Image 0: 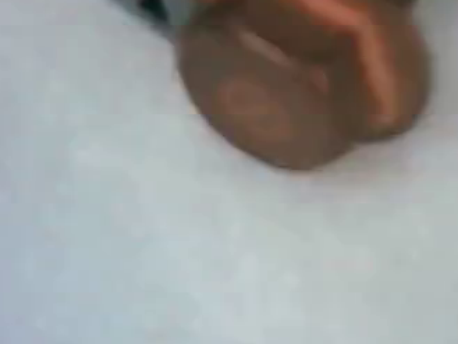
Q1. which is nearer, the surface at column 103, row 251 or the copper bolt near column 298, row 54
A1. The copper bolt near column 298, row 54.

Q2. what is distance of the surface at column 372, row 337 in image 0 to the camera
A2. Approximately 142 millimetres.

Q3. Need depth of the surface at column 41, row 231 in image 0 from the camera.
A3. Approximately 136 millimetres.

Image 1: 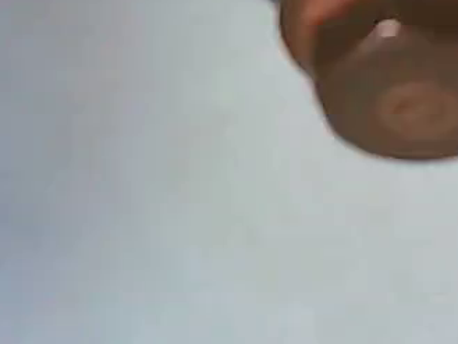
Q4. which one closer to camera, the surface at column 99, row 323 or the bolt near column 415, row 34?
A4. The bolt near column 415, row 34.

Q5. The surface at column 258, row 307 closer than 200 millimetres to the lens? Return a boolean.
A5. False

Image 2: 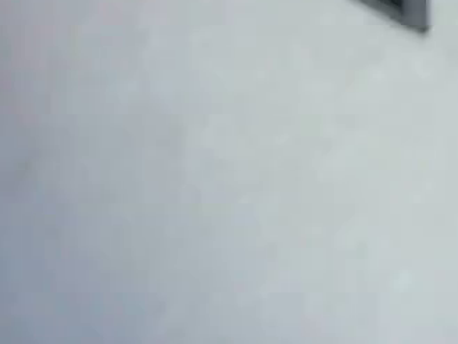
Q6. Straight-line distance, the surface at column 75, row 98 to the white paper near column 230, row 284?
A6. Approximately 73 millimetres.

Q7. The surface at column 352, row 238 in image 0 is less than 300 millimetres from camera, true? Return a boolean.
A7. True

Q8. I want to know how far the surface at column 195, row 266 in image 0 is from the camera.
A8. Approximately 137 millimetres.

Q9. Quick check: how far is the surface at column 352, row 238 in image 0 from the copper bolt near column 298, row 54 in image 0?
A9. Approximately 64 millimetres.

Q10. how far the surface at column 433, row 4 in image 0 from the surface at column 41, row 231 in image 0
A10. Approximately 90 millimetres.

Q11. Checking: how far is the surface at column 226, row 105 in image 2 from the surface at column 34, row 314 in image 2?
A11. Approximately 80 millimetres.

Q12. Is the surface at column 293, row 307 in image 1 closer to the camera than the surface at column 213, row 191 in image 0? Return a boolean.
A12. False

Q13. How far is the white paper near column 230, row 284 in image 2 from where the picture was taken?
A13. Approximately 173 millimetres.

